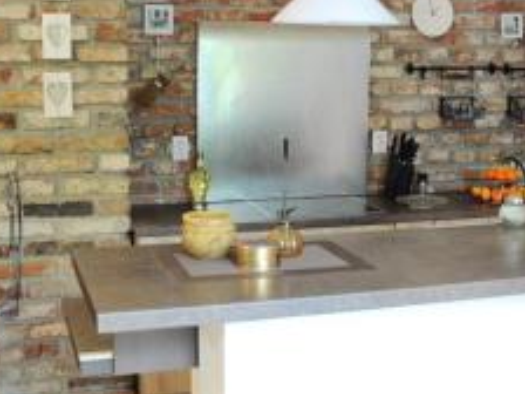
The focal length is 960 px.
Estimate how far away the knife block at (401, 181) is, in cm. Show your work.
Endpoints: (394, 161), (394, 201)
Actual span ≈ 20.1 cm
Apparent span = 201 - 161 = 40 px
Distance = focal length × actual span / apparent span = 960 × 20.1 / 40 = 482.4 cm
